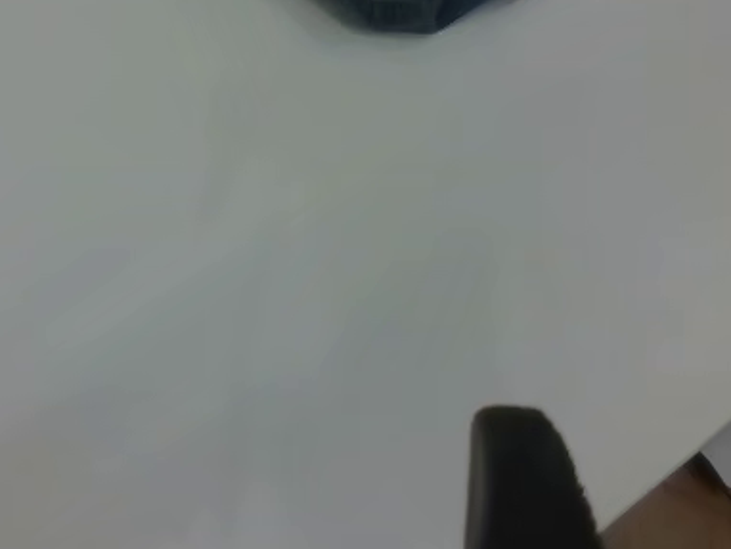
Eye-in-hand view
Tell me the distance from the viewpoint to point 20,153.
It's roughly 48.3 centimeters from the lens.

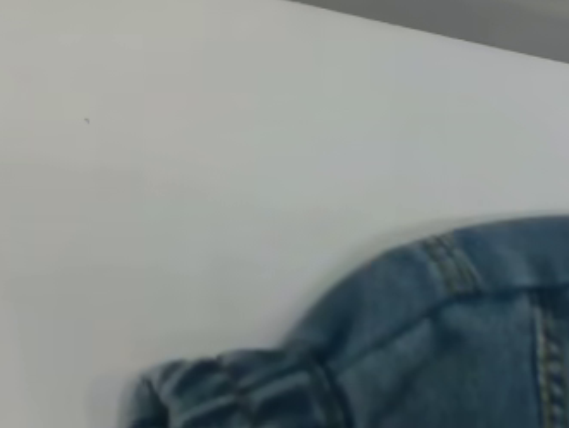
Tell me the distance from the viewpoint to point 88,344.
It's roughly 24.2 centimeters from the lens.

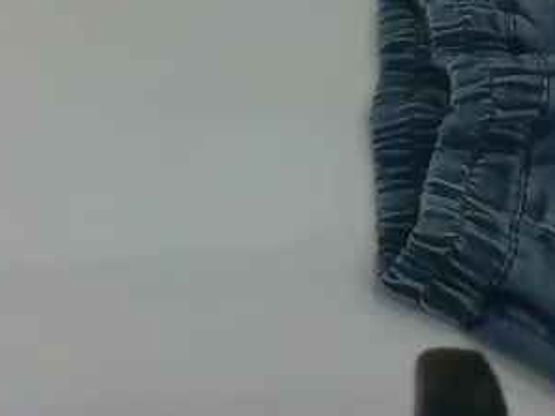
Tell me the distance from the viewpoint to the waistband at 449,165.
It's roughly 50.1 centimeters from the lens.

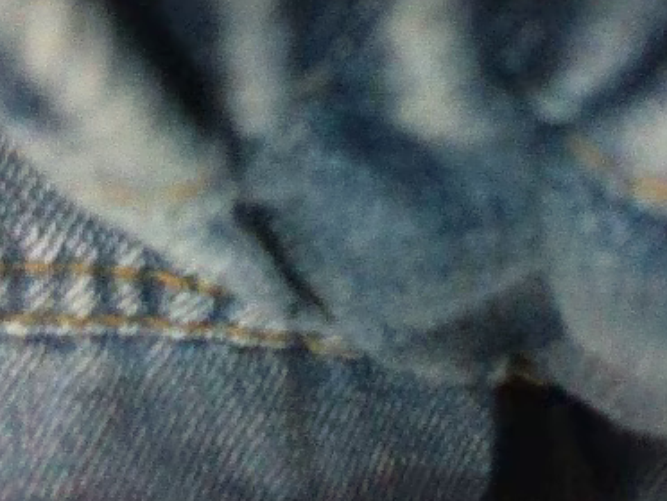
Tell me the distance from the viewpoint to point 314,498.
It's roughly 11.2 centimeters from the lens.

